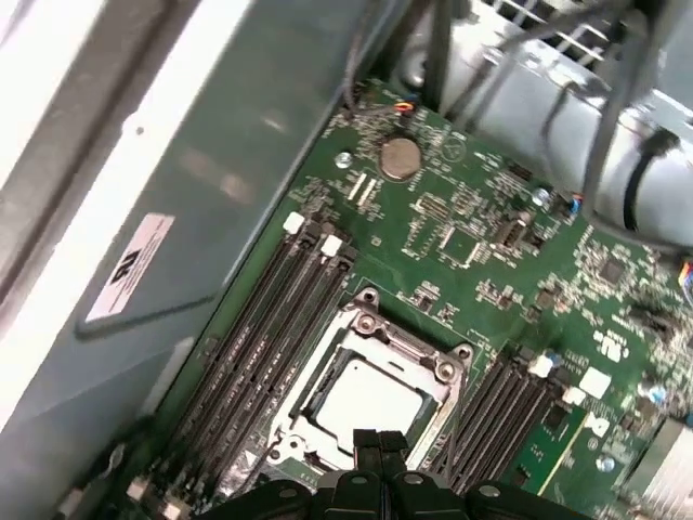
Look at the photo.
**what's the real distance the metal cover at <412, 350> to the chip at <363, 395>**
Approximately 1.3 in

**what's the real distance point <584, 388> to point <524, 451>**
Approximately 1.8 in

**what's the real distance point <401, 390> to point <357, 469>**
Approximately 3.8 in

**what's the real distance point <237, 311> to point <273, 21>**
Approximately 5.6 in

